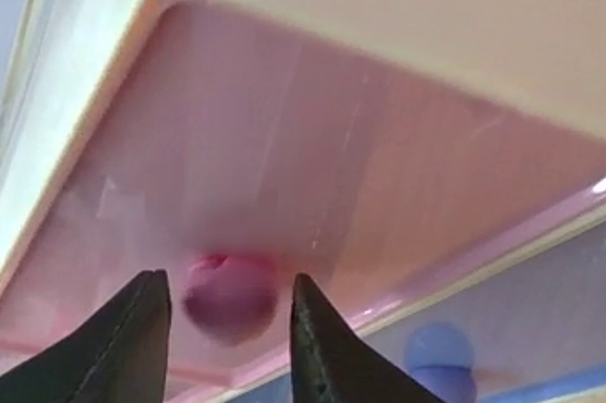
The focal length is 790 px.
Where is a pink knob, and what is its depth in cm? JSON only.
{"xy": [231, 280], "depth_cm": 14.8}
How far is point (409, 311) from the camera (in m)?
0.162
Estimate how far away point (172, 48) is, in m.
0.097
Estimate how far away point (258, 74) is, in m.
0.100
